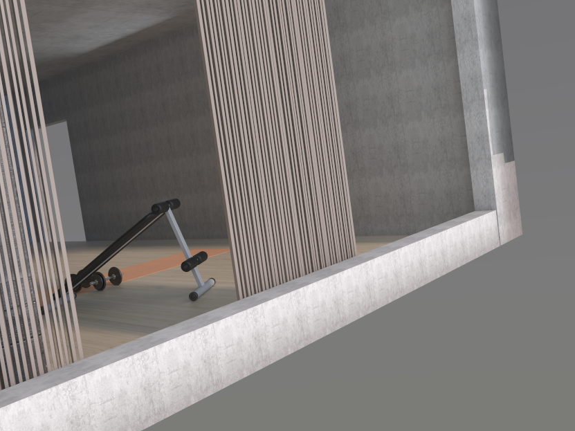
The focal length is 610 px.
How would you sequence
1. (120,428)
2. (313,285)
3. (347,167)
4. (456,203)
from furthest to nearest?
(347,167) > (456,203) > (313,285) > (120,428)

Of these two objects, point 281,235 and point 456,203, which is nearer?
point 281,235

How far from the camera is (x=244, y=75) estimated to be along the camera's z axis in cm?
332

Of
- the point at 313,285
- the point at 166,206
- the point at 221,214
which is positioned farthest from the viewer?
the point at 221,214

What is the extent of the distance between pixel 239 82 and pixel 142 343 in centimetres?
147

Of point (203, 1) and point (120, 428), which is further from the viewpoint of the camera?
point (203, 1)

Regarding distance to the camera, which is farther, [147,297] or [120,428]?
[147,297]

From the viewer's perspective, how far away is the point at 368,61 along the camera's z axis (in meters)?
6.19

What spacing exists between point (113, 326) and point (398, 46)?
149 inches

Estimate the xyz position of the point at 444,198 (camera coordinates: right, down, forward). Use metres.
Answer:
(1.50, -0.16, 5.91)

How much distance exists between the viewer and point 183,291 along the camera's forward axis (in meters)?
4.92

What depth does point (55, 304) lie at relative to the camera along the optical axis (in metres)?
4.86

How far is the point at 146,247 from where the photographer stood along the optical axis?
8186 millimetres

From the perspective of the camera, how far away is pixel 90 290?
18.0 ft

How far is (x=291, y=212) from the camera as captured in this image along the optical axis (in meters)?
3.57

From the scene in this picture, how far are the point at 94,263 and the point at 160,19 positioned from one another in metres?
3.68

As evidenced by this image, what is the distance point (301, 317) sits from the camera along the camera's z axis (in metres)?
3.27

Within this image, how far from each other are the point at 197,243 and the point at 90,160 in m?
3.01

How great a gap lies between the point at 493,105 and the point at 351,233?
2.15 metres

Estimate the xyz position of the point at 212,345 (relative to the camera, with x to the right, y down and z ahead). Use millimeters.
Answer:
(-343, 591, 2788)

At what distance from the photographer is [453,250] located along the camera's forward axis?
4646mm

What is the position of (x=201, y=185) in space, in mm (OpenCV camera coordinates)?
(-1150, -395, 8112)

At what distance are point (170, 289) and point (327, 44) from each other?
2.40m
